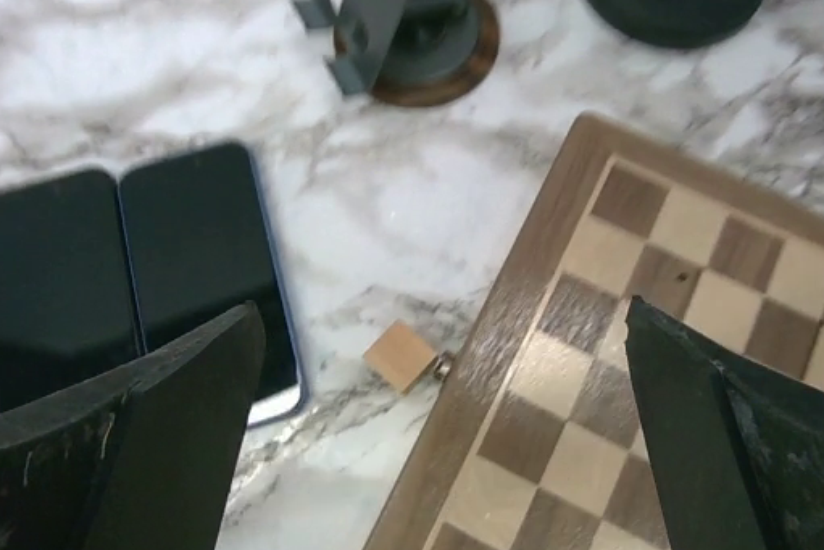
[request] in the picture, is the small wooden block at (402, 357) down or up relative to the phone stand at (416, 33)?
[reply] Down.
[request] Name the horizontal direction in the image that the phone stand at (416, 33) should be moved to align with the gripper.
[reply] Right.
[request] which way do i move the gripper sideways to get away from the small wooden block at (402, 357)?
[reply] Right.
